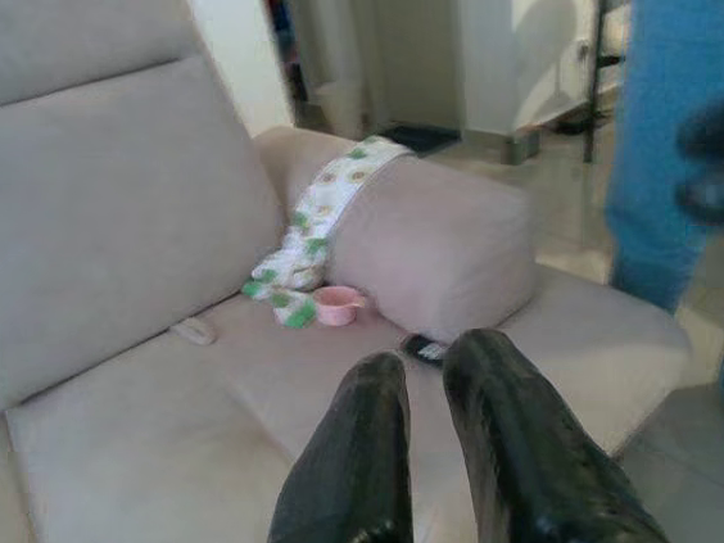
| the pink cup @ (339, 302)_width | 8cm. |
